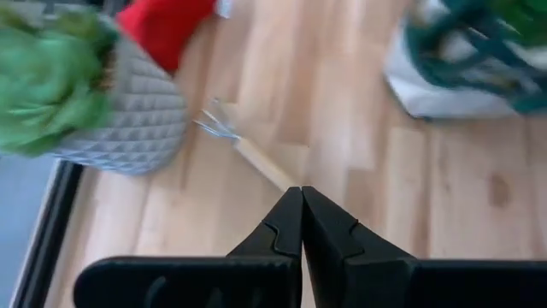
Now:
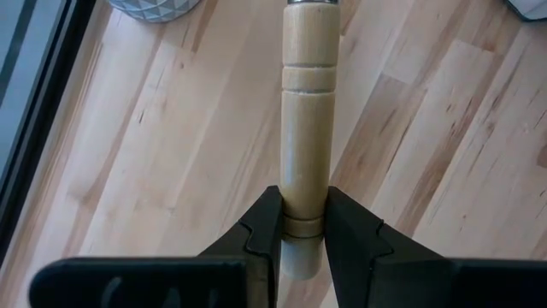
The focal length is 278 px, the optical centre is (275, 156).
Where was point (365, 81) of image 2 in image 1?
[336, 177]
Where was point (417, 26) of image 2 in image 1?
[360, 126]
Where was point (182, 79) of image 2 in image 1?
[177, 216]
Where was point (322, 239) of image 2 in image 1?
on the gripper
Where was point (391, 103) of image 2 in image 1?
[363, 189]
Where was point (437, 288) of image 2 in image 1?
on the gripper
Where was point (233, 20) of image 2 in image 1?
[212, 155]
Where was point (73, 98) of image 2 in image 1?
[70, 262]
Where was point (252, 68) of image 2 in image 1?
[238, 190]
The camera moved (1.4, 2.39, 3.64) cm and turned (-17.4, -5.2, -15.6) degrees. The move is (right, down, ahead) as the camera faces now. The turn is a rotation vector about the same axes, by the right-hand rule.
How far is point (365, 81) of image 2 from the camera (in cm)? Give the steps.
In image 1: (336, 177)
Lens distortion: small
With the camera's turn undone = (336, 177) rotated by (17.4, 5.2, 15.6) degrees = (367, 112)
Parallax in y = 112 - 81 = 31 px
Pixels from centre = 112 - 156 = -44 px
Depth = (focal length · move down - pixels from centre · move ahead) / parallax = (278 · 2.39 - (-44) · 3.64) / 31 = (664.42 - (-160.16)) / 31 = 824.58 / 31 = 26.6 cm
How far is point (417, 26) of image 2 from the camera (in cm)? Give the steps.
In image 1: (360, 126)
Lens distortion: small
With the camera's turn undone = (360, 126) rotated by (17.4, 5.2, 15.6) degrees = (413, 65)
Parallax in y = 65 - 26 = 39 px
Pixels from centre = 65 - 156 = -91 px
Depth = (focal length · move down - pixels from centre · move ahead) / parallax = (278 · 2.39 - (-91) · 3.64) / 39 = (664.42 - (-331.24)) / 39 = 995.66 / 39 = 25.5 cm
